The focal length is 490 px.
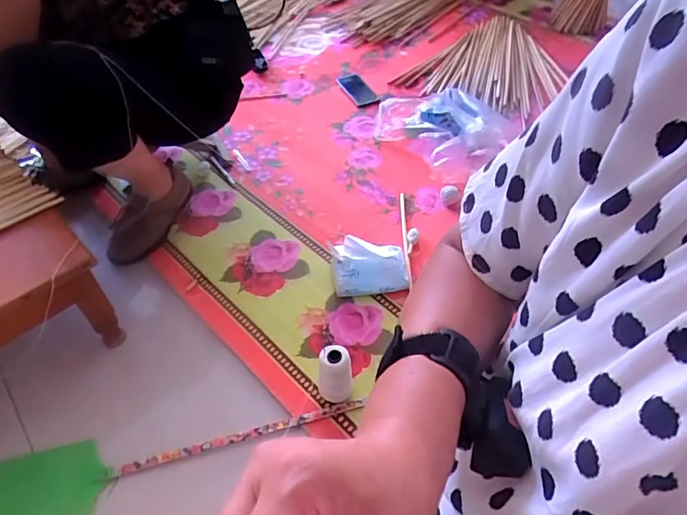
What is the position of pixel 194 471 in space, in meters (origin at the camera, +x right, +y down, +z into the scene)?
(-0.220, 0.318, 0.722)

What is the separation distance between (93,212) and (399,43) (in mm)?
1021

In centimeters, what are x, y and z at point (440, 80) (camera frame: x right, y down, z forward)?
(29.1, -53.1, 145.9)

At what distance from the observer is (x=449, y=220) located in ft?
3.43

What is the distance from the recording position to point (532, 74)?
153.7cm

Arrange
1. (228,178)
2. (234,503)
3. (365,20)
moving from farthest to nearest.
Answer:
(365,20) → (228,178) → (234,503)

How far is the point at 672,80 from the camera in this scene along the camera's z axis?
0.697 feet

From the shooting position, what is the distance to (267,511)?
182mm

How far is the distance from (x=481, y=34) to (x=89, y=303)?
4.889ft

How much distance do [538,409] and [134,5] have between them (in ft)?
2.76

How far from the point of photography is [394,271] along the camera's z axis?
3.029ft

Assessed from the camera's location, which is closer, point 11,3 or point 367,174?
point 11,3

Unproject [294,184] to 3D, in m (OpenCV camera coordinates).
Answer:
(-0.111, -0.166, 1.105)

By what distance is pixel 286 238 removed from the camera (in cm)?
102.4

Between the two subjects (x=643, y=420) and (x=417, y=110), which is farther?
(x=417, y=110)

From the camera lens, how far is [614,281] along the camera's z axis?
9.40 inches

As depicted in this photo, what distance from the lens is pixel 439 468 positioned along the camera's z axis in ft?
0.77

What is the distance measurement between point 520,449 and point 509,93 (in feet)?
4.41

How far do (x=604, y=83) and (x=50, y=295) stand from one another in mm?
720

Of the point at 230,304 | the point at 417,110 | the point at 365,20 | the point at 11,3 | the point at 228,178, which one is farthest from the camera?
the point at 365,20

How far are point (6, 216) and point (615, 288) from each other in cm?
81.6

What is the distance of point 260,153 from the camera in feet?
3.89

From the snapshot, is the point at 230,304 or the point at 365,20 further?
the point at 365,20
